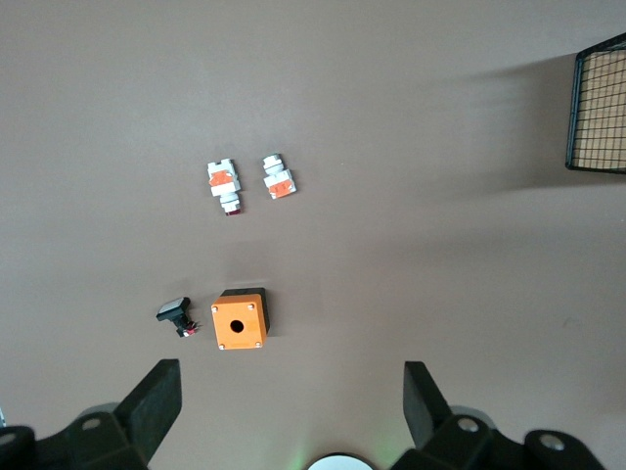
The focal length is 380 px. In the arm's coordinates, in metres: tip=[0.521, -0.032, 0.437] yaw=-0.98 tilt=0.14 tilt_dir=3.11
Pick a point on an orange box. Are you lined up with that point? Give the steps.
Orange box: pixel (240, 310)
Where the gripper would land: (332, 222)
Offset right in the picture ≈ -0.140 m
Offset up in the picture ≈ -0.126 m
Picture right, in the arm's axes = (cos(yaw), sin(yaw)) = (cos(-0.98), sin(-0.98)) = (0.557, -0.830)
Picture up, in the arm's axes = (-sin(yaw), cos(yaw)) = (0.830, 0.557)
Move = offset right * picture right + offset up * picture up = -0.140 * (0.557, -0.830) + (-0.126) * (0.830, 0.557) = (-0.183, 0.046) m
Goal = tip + move = (0.521, -0.032) + (-0.183, 0.046) = (0.338, 0.014) m
Length of the move = sqrt((-0.183)^2 + 0.046^2) = 0.189 m
Lined up (within 0.02 m)? 0.189 >= 0.02, so no
